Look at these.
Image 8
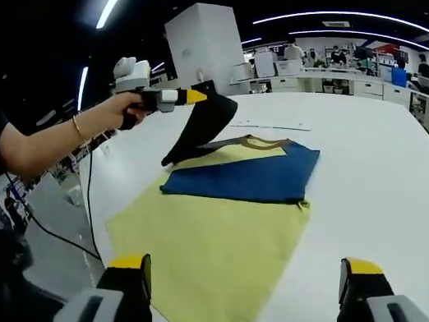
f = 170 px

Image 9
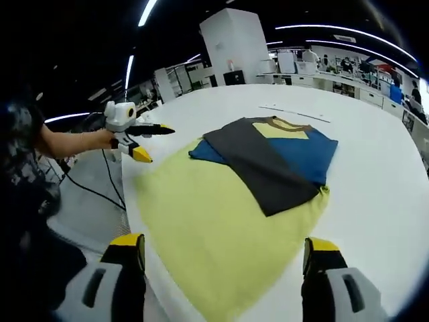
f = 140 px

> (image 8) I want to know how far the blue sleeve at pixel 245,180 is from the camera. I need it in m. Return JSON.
{"answer_m": 0.32}
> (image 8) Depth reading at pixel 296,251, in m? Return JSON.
{"answer_m": 0.17}
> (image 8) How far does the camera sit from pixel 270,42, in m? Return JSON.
{"answer_m": 5.22}
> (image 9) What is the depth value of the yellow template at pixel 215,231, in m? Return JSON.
{"answer_m": 0.18}
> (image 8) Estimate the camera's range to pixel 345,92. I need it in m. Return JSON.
{"answer_m": 3.40}
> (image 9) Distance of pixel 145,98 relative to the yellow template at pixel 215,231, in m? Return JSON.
{"answer_m": 6.07}
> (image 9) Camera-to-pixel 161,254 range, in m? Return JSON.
{"answer_m": 0.17}
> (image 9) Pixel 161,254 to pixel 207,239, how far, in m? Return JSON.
{"answer_m": 0.07}
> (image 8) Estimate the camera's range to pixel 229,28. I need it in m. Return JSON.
{"answer_m": 2.67}
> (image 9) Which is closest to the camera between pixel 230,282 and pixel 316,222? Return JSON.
{"answer": "pixel 230,282"}
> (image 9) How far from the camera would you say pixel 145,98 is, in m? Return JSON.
{"answer_m": 4.50}
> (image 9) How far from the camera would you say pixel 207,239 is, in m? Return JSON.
{"answer_m": 0.17}
